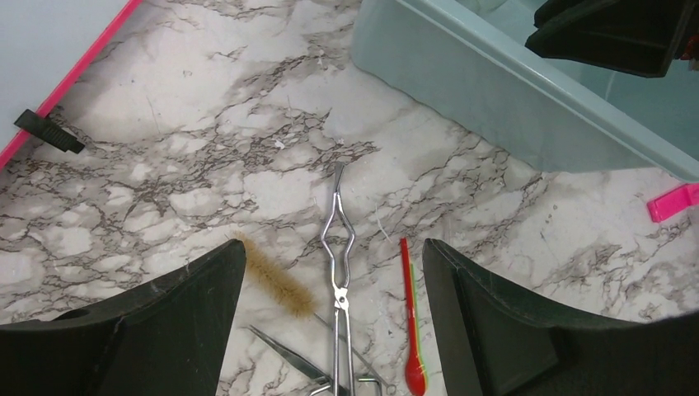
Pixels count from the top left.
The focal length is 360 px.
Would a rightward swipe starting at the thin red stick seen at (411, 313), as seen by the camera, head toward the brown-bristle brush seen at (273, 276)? no
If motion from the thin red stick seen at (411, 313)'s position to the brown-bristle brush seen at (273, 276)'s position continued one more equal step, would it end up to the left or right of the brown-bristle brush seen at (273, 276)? left
